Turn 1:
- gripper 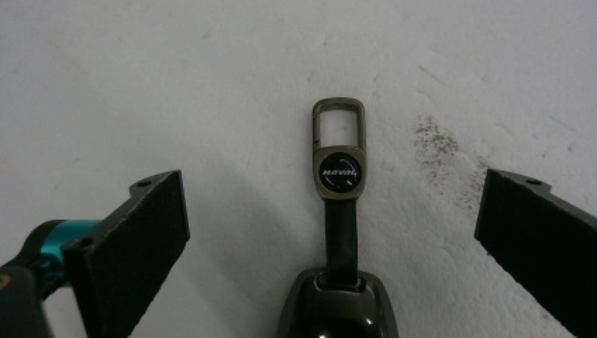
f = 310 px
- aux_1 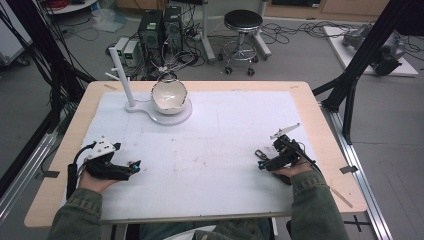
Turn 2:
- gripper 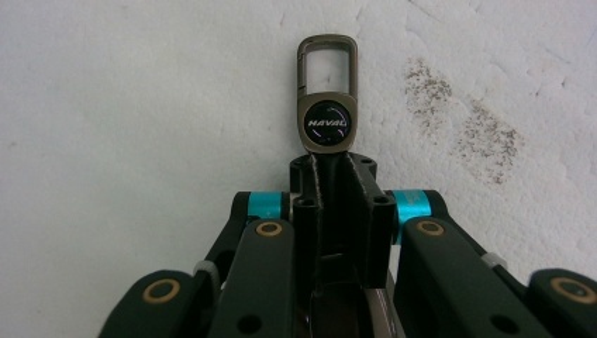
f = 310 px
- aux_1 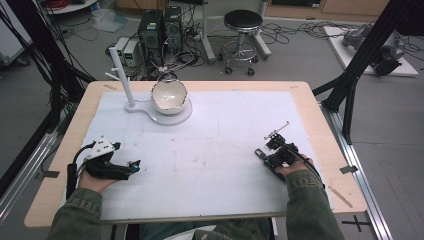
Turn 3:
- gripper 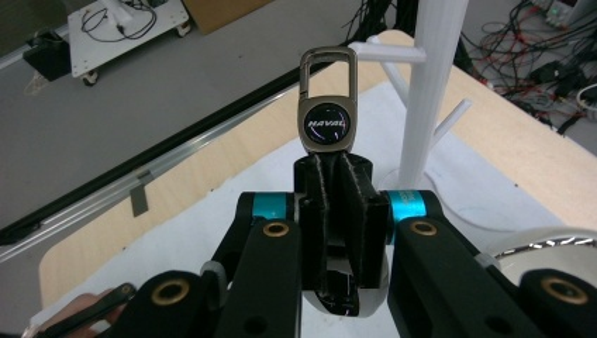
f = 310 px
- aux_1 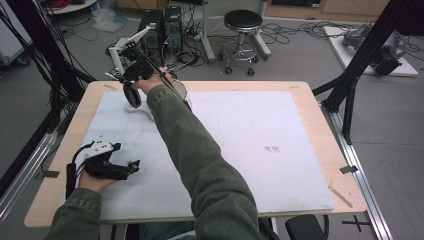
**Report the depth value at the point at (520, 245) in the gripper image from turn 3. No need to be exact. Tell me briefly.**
Looks like 179 mm.

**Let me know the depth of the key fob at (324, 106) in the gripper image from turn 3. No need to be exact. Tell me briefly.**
Roughly 110 mm from the viewpoint.

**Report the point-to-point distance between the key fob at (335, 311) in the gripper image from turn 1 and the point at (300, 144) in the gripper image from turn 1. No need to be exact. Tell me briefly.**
approx 64 mm

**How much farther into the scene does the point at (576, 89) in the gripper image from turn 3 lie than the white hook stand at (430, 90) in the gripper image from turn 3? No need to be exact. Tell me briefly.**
About 821 mm further away.

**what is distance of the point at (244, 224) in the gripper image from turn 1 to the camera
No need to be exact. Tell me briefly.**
Maybe 121 mm.

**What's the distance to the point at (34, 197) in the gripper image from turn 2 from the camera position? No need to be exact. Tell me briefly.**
Approximately 110 mm.

